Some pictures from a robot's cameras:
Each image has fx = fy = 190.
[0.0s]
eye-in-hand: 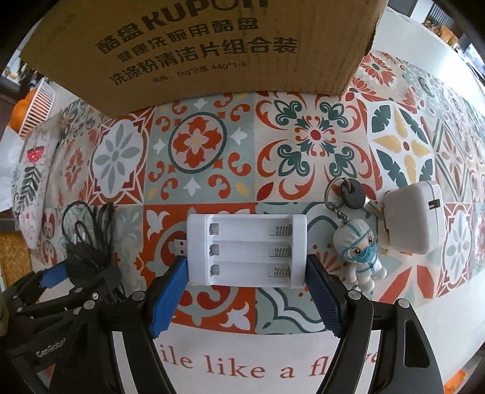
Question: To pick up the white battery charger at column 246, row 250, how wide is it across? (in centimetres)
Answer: 4.6 cm

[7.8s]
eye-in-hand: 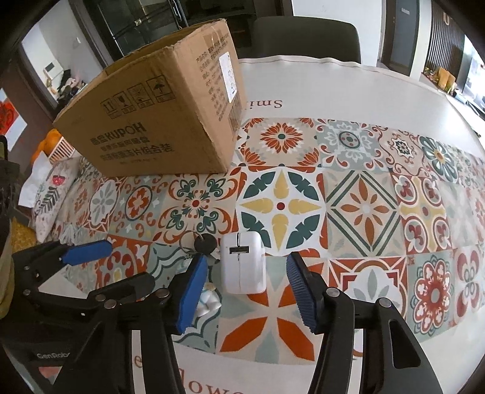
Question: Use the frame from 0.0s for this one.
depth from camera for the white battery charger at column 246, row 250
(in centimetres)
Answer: 11.4 cm

